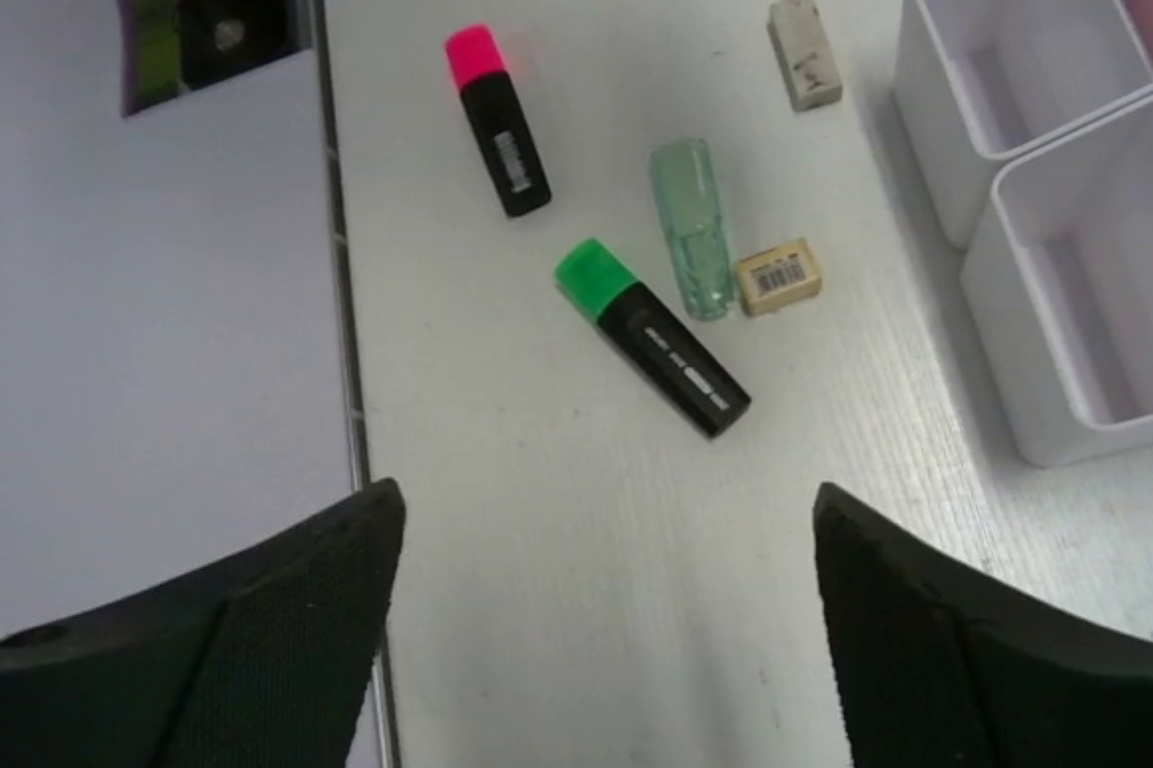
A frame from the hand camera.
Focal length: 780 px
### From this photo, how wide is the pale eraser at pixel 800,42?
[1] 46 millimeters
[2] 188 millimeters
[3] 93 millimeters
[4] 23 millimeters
[4] 23 millimeters

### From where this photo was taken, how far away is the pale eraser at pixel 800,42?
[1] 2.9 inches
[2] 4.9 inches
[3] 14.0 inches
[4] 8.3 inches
[3] 14.0 inches

